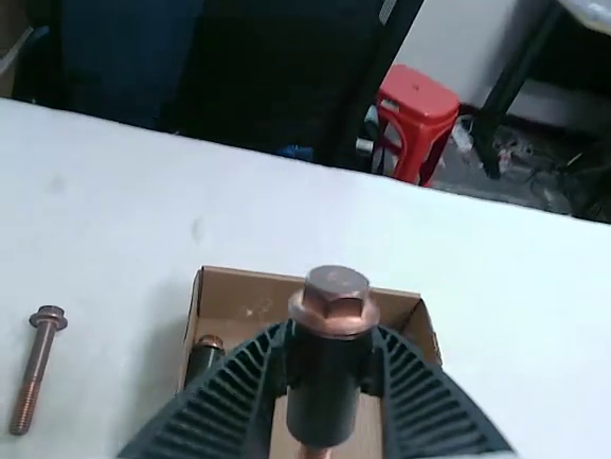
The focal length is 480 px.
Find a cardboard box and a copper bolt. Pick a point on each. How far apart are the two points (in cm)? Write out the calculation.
Cardboard box: pixel (234, 302), depth ~ 30.6 cm
Copper bolt: pixel (48, 320), depth ~ 28.0 cm
Offset across the image ~ 10.2 cm
Depth offset = 30.6 - 28.0 = 2.6 cm
Distance = sqrt(offset across the image**2 + depth offset**2) = sqrt(10.2**2 + 2.6**2) = 10.5 cm
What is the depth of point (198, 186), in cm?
40.4
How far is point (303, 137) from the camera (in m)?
0.68
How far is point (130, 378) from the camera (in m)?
0.28
